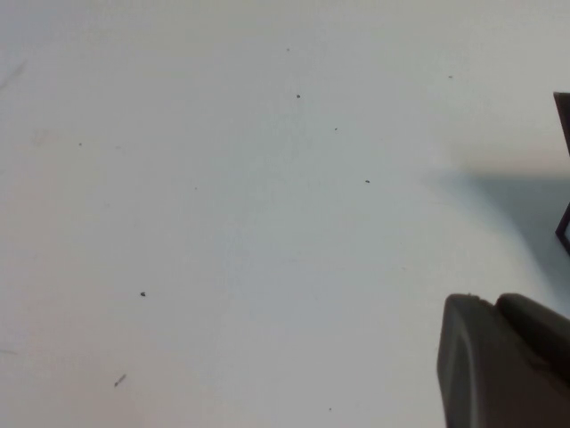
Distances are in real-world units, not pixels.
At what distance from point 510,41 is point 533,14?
0.098 metres

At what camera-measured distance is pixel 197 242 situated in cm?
30.1

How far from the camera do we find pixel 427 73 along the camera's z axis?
48.0 centimetres

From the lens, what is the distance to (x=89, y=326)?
0.253 m

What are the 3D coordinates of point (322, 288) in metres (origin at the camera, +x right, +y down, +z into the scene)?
(0.021, 0.033, 0.282)

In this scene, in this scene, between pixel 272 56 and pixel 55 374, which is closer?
pixel 55 374

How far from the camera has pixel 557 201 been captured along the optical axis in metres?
0.355

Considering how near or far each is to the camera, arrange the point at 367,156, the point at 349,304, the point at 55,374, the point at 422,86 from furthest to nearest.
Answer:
the point at 422,86, the point at 367,156, the point at 349,304, the point at 55,374

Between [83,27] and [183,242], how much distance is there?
29.9cm

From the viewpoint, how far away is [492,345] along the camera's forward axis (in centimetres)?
8.3

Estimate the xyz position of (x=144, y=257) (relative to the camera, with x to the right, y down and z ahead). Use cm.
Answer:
(-7.3, 1.7, 28.9)

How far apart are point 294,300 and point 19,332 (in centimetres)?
12.9

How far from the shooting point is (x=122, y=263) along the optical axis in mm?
285

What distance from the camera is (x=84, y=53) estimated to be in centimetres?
45.7

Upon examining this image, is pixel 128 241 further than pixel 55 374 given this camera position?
Yes

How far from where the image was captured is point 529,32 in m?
0.568

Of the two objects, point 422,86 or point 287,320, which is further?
point 422,86

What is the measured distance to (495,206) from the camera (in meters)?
0.346

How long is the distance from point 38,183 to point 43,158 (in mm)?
26

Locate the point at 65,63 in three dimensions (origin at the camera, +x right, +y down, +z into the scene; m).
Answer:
(-0.175, -0.132, 0.441)

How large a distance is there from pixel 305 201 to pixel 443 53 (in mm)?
268

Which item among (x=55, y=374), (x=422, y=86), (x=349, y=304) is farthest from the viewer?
(x=422, y=86)

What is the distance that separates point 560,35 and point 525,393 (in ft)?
2.003
